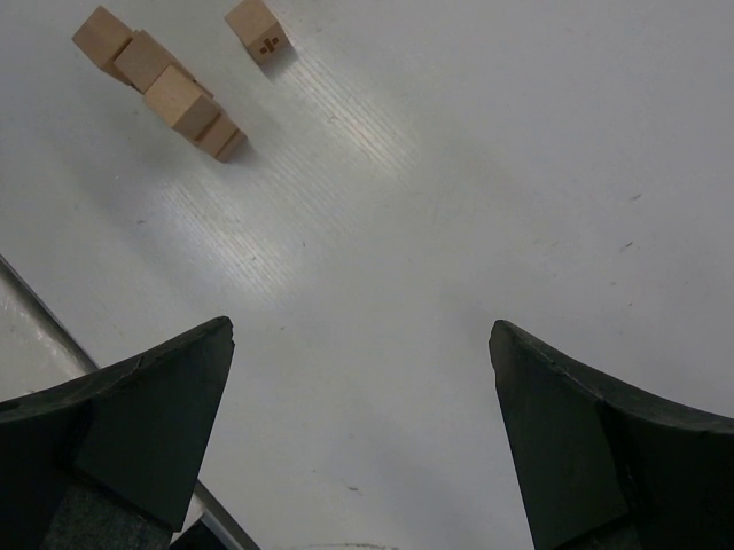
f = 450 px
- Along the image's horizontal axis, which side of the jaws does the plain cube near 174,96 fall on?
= left
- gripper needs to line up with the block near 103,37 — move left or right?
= left
